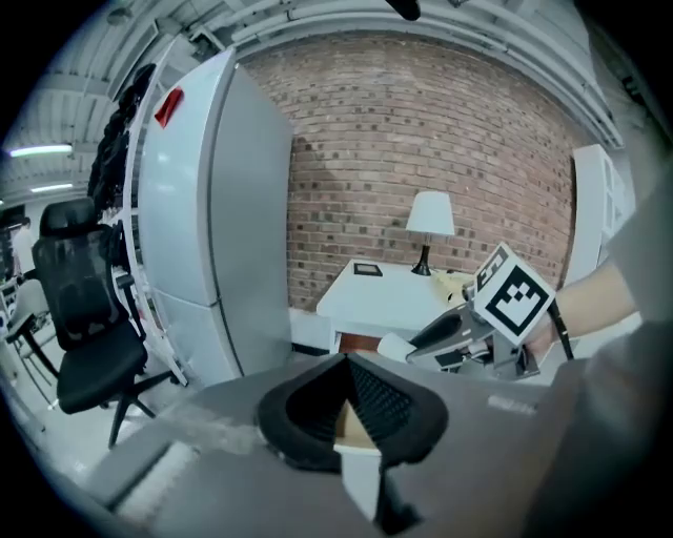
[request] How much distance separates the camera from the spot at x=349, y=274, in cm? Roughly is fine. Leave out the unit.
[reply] 60
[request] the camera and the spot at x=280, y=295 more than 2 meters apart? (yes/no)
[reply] no
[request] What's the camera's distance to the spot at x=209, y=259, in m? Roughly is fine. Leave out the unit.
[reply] 0.39
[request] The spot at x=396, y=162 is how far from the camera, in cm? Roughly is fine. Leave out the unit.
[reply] 70
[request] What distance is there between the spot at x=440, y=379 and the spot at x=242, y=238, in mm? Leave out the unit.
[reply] 633
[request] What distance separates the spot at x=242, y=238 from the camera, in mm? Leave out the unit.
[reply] 516
